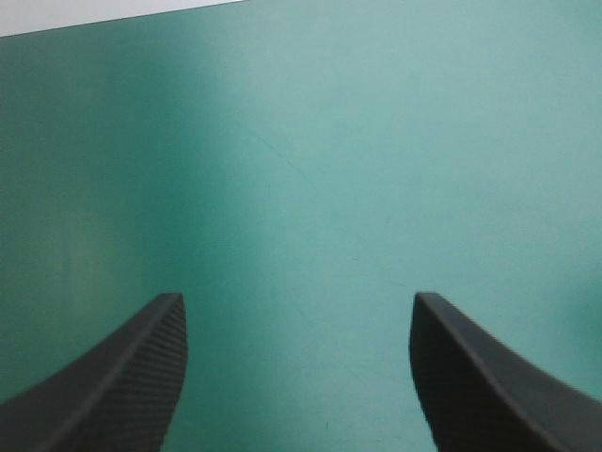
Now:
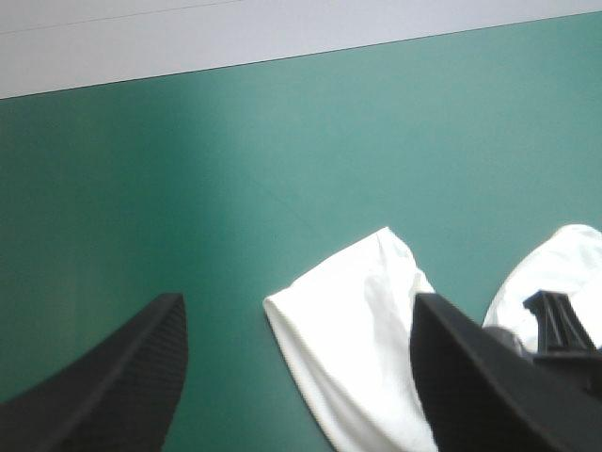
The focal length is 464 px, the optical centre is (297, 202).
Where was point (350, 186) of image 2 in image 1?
[349, 137]
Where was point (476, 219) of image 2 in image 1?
[482, 171]
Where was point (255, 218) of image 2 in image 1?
[248, 172]
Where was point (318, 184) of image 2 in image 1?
[315, 134]
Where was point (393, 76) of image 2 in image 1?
[396, 15]
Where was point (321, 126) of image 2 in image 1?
[318, 71]
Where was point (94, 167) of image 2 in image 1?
[74, 117]
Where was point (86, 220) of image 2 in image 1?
[67, 175]
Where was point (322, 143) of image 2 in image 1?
[319, 90]
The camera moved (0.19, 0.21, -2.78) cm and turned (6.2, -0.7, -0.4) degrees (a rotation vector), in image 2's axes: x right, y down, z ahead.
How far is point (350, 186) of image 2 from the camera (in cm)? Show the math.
Match in image 1: (349, 137)
Lens distortion: small
Without the rotation = (349, 137) rotated by (-6.2, 0.7, 0.4) degrees = (355, 188)
Disparity in x = 355 - 350 = 5 px, too small to triangulate
Estimated depth ~ 51.5 cm
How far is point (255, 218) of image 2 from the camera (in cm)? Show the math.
Match in image 1: (248, 172)
Lens distortion: small
Without the rotation = (248, 172) rotated by (-6.2, 0.7, 0.4) degrees = (254, 222)
Disparity in y = 222 - 218 = 4 px, too small to triangulate
Estimated depth ~ 49.4 cm
